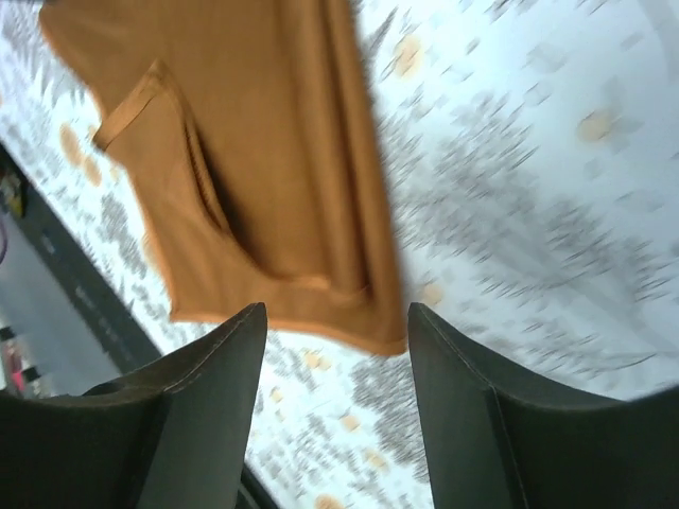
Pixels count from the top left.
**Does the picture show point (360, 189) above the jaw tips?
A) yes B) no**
A

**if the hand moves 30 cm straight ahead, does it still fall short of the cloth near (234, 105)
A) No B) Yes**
A

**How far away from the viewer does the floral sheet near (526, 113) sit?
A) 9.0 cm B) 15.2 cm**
B

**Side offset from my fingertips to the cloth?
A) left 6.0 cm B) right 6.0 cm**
A

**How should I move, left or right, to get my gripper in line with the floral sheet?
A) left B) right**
B

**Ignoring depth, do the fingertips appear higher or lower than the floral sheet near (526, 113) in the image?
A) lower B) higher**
A

